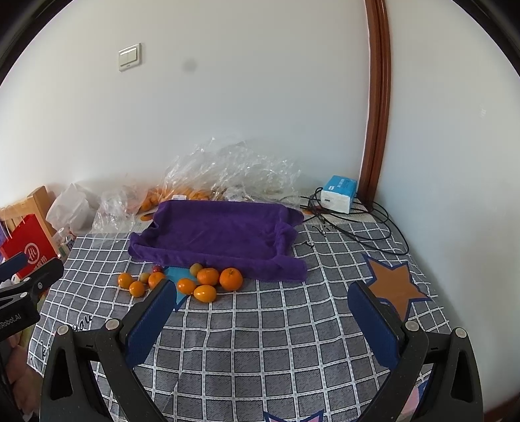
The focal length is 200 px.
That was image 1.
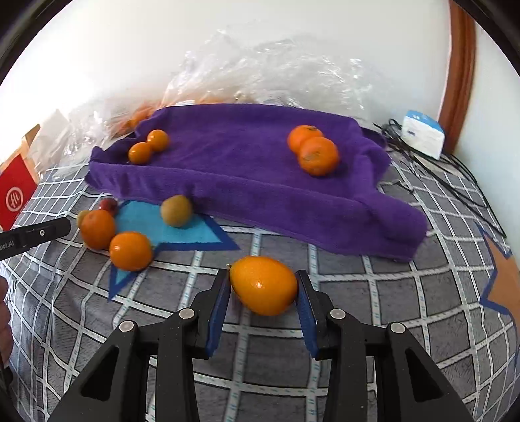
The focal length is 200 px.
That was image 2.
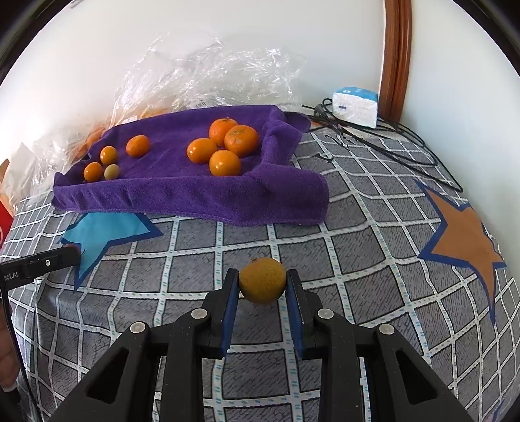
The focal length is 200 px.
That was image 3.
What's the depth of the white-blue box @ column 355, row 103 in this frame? 12.3 inches.
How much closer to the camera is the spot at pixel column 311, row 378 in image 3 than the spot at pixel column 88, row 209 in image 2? 4.2 inches.
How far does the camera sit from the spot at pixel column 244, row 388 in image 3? 3.2 inches.
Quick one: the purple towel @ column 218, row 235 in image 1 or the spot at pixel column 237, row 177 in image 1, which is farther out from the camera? The spot at pixel column 237, row 177 in image 1.
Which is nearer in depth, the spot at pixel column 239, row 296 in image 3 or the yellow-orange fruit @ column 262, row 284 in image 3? The yellow-orange fruit @ column 262, row 284 in image 3.
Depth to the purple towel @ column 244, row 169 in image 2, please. 8.6 inches.
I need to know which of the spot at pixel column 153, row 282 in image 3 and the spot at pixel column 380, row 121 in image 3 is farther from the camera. The spot at pixel column 380, row 121 in image 3.
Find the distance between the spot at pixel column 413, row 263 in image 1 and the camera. 15.9 inches.
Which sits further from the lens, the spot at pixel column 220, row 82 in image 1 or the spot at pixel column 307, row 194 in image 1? The spot at pixel column 307, row 194 in image 1.
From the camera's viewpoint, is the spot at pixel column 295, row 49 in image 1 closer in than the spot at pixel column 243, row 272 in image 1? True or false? False.
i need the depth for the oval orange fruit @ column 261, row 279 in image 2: 3.9 inches.
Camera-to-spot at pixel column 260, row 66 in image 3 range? 12.5 inches.
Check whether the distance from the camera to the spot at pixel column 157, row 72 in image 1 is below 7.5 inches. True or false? False.
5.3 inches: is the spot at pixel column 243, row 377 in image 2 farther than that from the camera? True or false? False.
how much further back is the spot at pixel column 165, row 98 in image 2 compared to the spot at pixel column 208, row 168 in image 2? 5.7 inches.
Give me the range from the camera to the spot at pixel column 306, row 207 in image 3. 6.4 inches.
